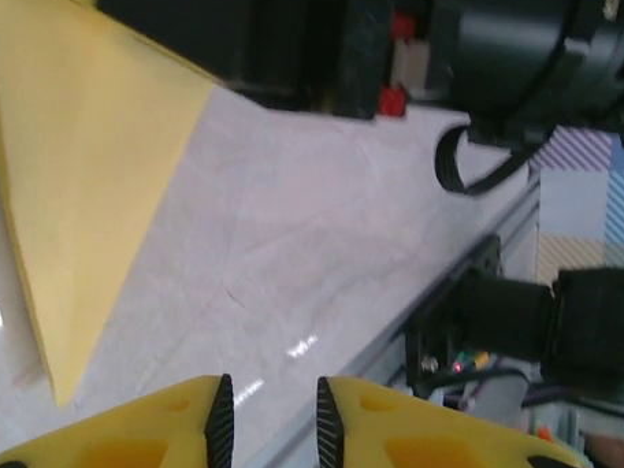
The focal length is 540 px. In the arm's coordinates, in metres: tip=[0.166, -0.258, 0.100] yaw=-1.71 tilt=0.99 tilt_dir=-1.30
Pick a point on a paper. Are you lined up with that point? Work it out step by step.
Paper: at (91, 112)
Where the gripper would land, going straight down: (10, 311)
Offset right in the picture ≈ 0.025 m
Offset up in the picture ≈ 0.053 m
Picture right, in the arm's axes = (cos(yaw), sin(yaw)) = (cos(-1.71), sin(-1.71)) = (-0.139, -0.990)
Picture up, in the arm's axes = (-sin(yaw), cos(yaw)) = (0.990, -0.139)
Move = offset right × picture right + offset up × picture up = 0.025 × (-0.139, -0.990) + 0.053 × (0.990, -0.139) = (0.049, -0.032) m
New position = tip + move = (0.166, -0.258) + (0.049, -0.032) = (0.215, -0.290) m
Distance to move = √(0.049² + (-0.032)²) = 0.059 m
Lined up (within 0.02 m)? 0.059 ≥ 0.02, so no
